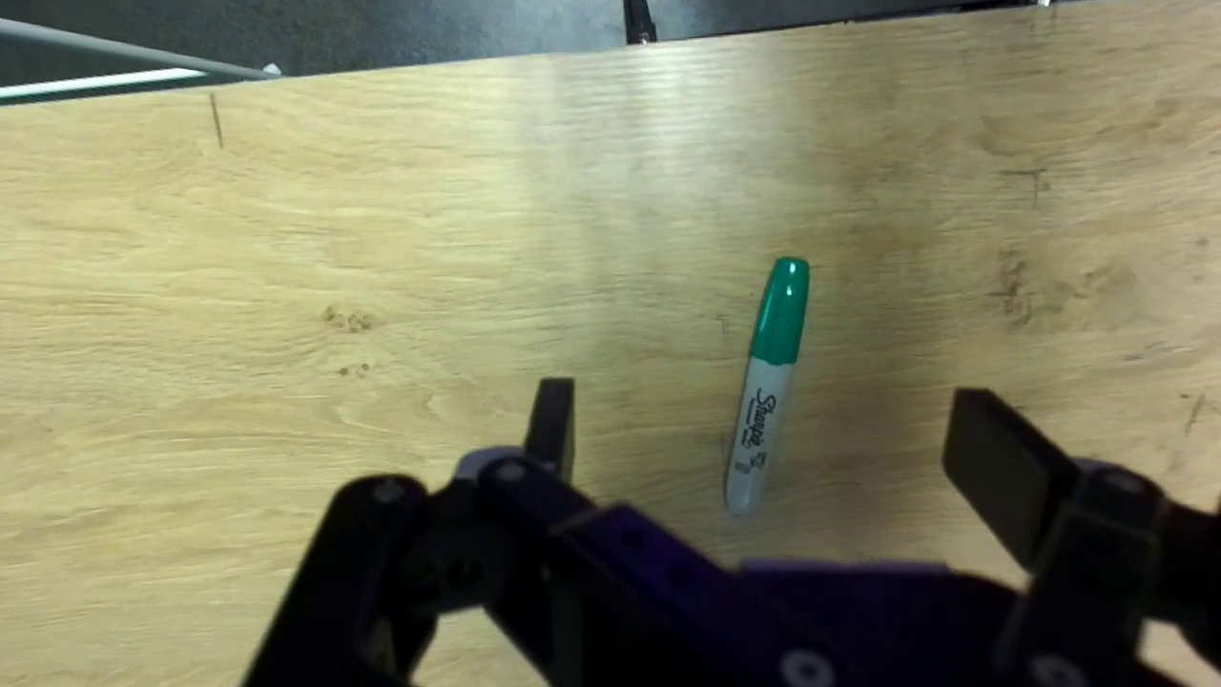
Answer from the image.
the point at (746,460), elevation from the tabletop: 0.6 inches
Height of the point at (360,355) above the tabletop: 0.0 inches
